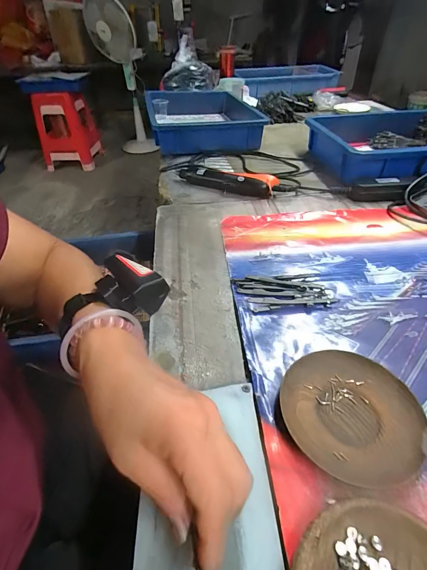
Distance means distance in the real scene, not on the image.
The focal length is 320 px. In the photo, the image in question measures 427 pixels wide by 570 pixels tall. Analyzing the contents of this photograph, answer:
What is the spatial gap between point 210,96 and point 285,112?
0.270 metres

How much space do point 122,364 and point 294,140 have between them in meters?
0.837

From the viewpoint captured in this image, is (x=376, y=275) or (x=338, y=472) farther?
(x=376, y=275)

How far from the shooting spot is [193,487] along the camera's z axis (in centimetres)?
17.2

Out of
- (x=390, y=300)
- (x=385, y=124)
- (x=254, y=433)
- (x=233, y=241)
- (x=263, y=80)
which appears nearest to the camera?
(x=254, y=433)

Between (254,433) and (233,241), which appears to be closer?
(254,433)

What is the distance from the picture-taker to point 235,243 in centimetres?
49.5

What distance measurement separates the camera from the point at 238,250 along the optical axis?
48.4cm

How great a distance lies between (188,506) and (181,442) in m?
0.048

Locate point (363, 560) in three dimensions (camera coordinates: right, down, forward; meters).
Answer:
(0.094, 0.171, 0.201)

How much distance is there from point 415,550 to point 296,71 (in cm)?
159.5

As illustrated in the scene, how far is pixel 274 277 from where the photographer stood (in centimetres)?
41.5

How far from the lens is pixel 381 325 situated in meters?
0.357

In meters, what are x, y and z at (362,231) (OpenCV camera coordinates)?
(0.244, -0.088, 0.512)

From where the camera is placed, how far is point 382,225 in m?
0.519

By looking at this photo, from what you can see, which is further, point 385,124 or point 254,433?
point 385,124

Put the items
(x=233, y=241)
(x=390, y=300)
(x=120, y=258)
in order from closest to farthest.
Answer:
(x=120, y=258) < (x=390, y=300) < (x=233, y=241)

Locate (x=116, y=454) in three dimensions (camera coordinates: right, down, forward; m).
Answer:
(-0.057, 0.099, 0.191)

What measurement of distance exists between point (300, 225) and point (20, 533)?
0.509 metres

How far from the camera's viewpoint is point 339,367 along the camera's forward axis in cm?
30.5

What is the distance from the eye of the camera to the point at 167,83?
1.272 meters

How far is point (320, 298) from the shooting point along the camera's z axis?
0.386 metres
